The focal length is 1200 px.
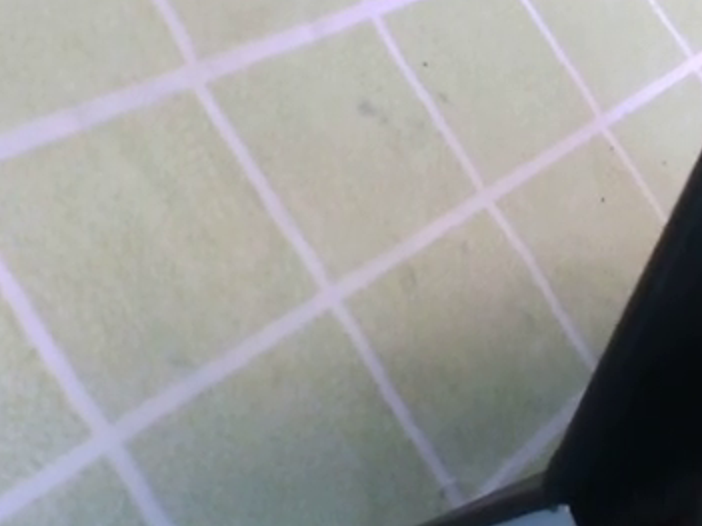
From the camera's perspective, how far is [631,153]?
26.1 centimetres

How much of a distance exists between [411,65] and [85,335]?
0.094 m

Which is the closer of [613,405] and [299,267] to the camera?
[613,405]

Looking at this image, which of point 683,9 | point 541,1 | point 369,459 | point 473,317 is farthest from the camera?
point 683,9

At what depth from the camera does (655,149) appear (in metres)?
0.268

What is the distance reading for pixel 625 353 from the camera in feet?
0.500

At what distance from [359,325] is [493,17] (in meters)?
0.088

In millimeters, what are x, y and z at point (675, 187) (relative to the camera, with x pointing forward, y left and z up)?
(266, -71, 17)

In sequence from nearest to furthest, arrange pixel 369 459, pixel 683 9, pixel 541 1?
pixel 369 459 → pixel 541 1 → pixel 683 9

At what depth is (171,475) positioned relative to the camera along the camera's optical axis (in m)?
0.157

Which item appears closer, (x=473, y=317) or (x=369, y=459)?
(x=369, y=459)

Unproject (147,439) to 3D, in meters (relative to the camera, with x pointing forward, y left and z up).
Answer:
(0.157, 0.027, -0.023)

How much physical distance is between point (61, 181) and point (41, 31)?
0.080 feet

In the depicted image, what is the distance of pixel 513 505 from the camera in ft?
0.517

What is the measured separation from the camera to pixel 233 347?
172 millimetres

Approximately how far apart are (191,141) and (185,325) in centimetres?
3.1

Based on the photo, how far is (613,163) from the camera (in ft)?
0.836

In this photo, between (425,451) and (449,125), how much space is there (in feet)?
0.219

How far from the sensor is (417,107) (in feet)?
0.725

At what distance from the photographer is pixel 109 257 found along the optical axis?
0.542 feet

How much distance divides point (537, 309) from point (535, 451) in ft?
0.093

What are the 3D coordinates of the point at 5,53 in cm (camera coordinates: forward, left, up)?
(17.0, 4.8, 2.9)

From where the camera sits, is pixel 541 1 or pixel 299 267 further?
pixel 541 1
